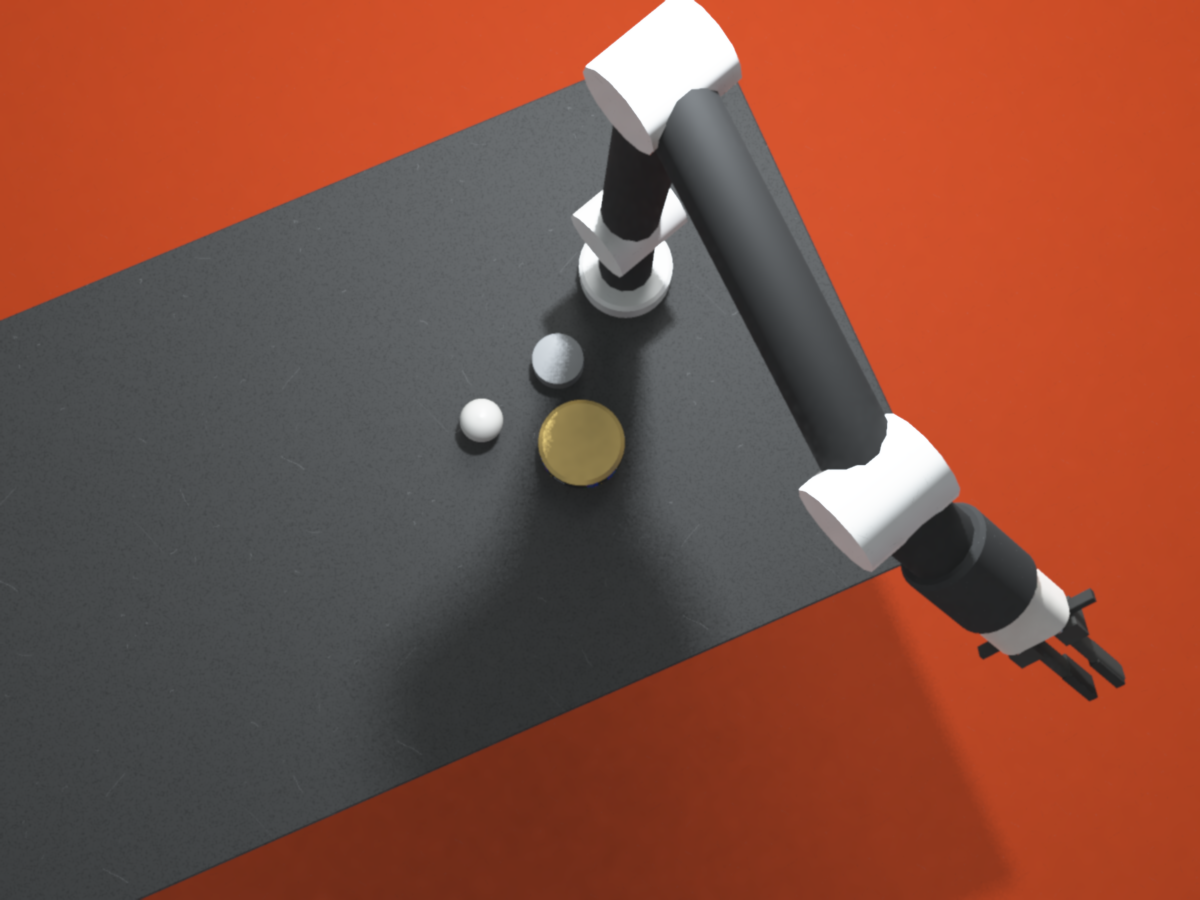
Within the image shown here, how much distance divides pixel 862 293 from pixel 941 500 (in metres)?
1.47

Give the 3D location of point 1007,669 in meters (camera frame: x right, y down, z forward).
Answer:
(0.613, 0.330, 2.352)

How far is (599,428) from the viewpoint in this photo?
153.6cm

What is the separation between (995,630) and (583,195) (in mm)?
717

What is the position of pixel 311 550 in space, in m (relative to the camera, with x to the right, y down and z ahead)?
(-0.287, 0.100, 1.553)

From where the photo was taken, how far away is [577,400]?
1544 mm

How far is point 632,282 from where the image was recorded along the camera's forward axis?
60.01 inches

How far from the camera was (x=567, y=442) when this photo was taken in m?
1.53

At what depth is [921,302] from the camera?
2.44 metres

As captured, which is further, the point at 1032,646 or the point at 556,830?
the point at 556,830

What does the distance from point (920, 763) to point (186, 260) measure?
1.34 m

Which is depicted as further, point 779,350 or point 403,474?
point 403,474

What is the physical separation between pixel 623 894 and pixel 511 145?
1.20 m

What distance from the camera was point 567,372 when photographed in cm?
155.2

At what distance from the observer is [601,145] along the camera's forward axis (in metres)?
1.61

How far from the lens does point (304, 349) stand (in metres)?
1.58

